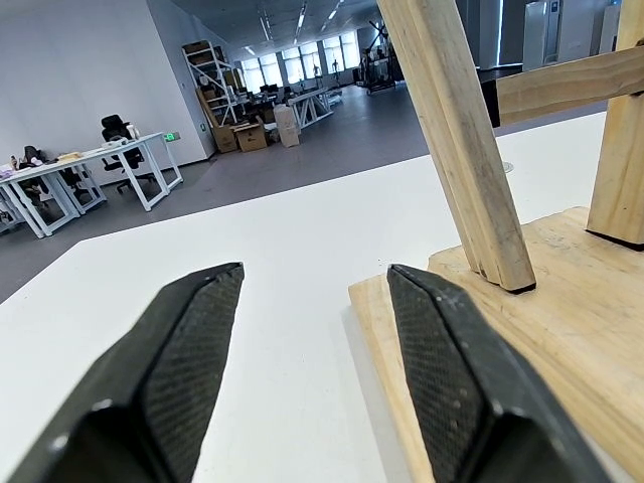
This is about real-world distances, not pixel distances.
(1) Distance from point (353, 422) to point (195, 403)? Round it.
Solution: 5 inches.
(2) Determine the distance from point (475, 194) to point (561, 280). Round it.
Solution: 3 inches.
(3) How far away does point (293, 453) sit from the point where this was shot? Round it.
Solution: 6 inches.
(4) Tell me the distance from the viewpoint to point (353, 422). Round it.
Solution: 7 inches.
(5) Guess how far point (195, 403) is from the lens. Round it.
Solution: 3 inches.
